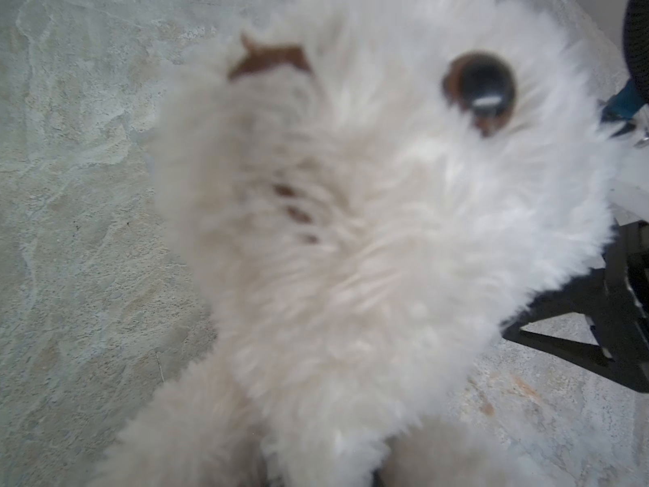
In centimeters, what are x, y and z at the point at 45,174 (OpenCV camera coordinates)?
(-22.3, -5.1, 21.8)

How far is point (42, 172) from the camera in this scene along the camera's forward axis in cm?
21.8

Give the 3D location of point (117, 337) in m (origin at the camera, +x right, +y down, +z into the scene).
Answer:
(-0.142, 0.060, 0.182)

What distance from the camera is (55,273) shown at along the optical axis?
191mm

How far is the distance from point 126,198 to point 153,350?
119 millimetres

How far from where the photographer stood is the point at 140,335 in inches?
7.29

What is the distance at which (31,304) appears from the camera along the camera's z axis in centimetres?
18.0

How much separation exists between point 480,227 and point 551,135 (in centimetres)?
2.8

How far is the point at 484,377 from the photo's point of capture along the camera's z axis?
223 millimetres

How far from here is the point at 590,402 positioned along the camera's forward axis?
0.763 feet

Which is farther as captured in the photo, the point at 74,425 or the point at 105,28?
the point at 105,28

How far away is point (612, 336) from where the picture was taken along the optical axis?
0.152 m

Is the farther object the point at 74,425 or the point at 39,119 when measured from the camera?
the point at 39,119

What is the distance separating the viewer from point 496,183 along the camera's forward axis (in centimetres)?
5.8

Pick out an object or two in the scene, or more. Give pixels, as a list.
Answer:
- teddy bear (368, 261)

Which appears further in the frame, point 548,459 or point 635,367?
point 548,459

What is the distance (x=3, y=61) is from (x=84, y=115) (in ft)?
0.299
